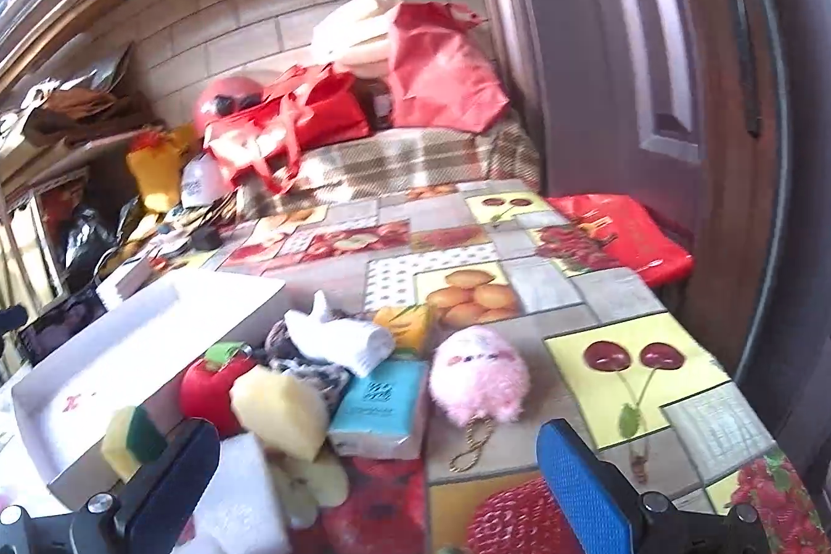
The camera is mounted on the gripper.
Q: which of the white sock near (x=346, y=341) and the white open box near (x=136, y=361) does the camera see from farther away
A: The white open box
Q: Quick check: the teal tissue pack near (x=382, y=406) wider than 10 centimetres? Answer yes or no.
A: No
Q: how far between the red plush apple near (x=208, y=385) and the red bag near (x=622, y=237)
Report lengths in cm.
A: Approximately 73 centimetres
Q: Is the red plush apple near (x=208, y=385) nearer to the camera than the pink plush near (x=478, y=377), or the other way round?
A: The pink plush
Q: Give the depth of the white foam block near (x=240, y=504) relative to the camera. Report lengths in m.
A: Approximately 0.19 metres
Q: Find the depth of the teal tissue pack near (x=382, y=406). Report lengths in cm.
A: Approximately 23 centimetres
